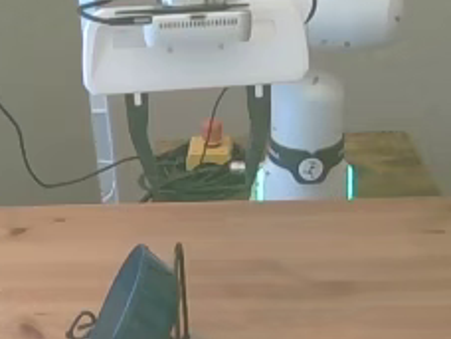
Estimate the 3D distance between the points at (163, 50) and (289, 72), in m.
0.112
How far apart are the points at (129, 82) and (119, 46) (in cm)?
3.1
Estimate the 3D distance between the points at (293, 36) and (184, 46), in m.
0.094
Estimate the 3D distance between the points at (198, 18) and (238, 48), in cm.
4.2
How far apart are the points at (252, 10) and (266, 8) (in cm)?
1.2
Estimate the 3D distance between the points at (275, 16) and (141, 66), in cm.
12.3
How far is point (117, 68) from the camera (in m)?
0.675
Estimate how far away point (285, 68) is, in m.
0.678
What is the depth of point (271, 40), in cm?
67.0
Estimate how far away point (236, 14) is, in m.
0.662
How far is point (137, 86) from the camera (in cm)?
68.1
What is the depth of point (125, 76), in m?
0.677
